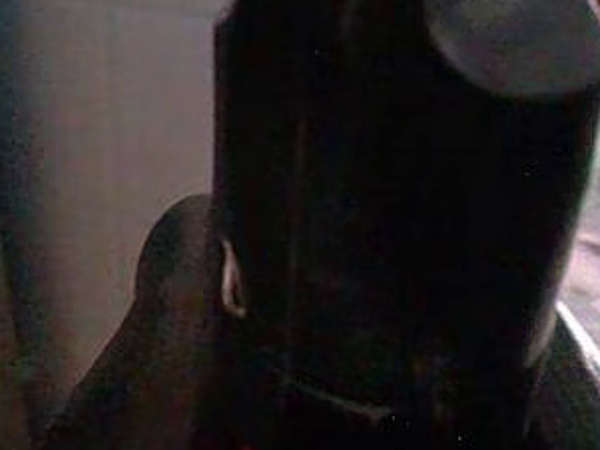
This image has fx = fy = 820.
Give the depth of the surface at (44, 224) relative to the camera. Use cm.
87.5 cm
What depth would a depth sensor at the camera report for the surface at (88, 112), in cm?
77.5 cm
camera to the surface at (108, 80) distance pls
Use cm.
74.6 cm
Please report the distance between the lens and the surface at (86, 220). Use cm.
84.1 cm
What's the z-distance of the surface at (100, 22) from the camera, in cm?
72.0 cm
